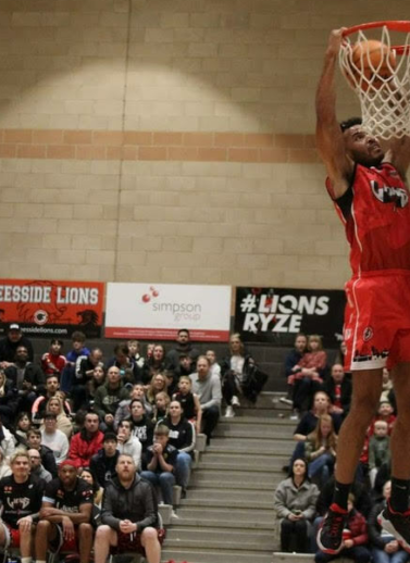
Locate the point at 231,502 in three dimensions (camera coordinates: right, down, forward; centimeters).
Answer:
(36, 306, 1593)

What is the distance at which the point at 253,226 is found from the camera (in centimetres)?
2044

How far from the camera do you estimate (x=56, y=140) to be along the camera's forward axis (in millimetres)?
20968

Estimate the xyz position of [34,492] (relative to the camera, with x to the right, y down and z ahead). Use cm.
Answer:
(-202, 251, 1362)

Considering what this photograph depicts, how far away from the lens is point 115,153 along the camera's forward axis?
20.8 meters

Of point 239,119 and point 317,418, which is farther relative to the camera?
point 239,119

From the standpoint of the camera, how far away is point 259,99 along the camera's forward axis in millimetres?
20655

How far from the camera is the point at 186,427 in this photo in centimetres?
1626

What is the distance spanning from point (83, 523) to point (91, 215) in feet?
27.6

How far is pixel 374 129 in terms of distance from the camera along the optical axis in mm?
7374

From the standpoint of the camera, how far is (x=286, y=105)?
20.6 m

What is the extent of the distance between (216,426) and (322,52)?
7.09 metres

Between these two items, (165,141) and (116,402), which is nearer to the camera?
(116,402)

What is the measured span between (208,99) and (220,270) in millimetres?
3068

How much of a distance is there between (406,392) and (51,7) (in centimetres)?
1608

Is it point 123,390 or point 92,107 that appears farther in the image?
point 92,107

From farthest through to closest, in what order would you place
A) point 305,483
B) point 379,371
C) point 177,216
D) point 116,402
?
point 177,216 > point 116,402 > point 305,483 > point 379,371

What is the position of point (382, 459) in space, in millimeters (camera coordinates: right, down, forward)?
(2346, 2353, 15335)

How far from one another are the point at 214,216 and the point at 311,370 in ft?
12.4

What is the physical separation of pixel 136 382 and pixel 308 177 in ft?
16.4

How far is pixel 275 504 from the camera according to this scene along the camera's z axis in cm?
1479

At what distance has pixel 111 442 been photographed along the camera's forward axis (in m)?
14.5

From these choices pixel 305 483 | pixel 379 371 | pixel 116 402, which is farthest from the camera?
pixel 116 402
